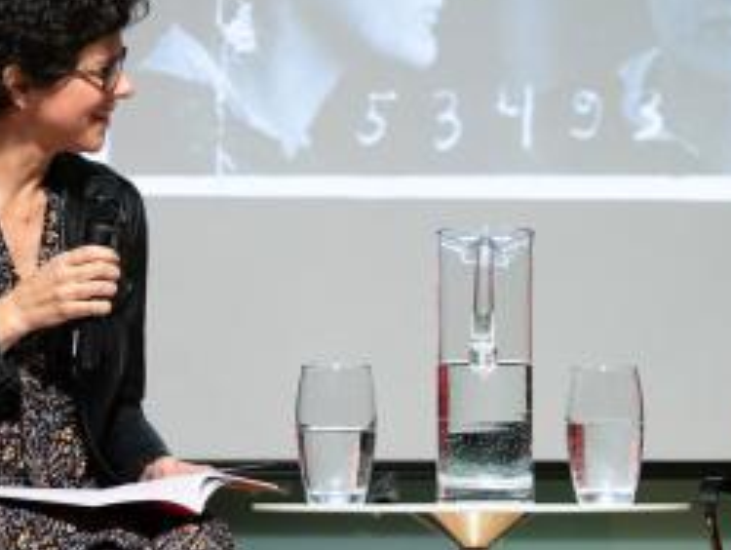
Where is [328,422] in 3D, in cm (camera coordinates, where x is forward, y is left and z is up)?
(218, 3, -13)

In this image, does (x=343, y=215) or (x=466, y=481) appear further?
(x=343, y=215)

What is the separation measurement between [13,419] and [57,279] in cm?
21

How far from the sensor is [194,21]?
4.45 m

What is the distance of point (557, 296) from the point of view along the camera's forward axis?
4470 millimetres

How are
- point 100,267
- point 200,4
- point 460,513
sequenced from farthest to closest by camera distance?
point 200,4, point 100,267, point 460,513

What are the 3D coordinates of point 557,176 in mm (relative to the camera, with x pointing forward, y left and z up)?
(4477, -358, 183)

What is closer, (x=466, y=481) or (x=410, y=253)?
(x=466, y=481)

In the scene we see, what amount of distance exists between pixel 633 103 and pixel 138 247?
6.01 feet

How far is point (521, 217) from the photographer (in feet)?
14.6

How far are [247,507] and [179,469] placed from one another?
1.83 m

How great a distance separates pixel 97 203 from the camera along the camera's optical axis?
283 centimetres

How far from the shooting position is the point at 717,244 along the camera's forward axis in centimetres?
449

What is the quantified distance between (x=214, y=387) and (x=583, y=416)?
7.66 ft

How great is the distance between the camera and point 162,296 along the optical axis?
14.6 feet

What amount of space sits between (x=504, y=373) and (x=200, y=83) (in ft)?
7.86

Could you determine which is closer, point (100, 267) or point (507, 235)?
point (507, 235)

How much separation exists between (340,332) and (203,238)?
309mm

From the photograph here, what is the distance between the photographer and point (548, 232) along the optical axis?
4483 mm

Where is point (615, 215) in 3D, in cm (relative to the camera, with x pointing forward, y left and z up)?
(448, -47, 11)

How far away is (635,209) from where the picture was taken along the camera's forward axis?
4487 millimetres

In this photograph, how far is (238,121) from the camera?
14.6ft

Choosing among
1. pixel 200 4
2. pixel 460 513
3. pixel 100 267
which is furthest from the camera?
pixel 200 4
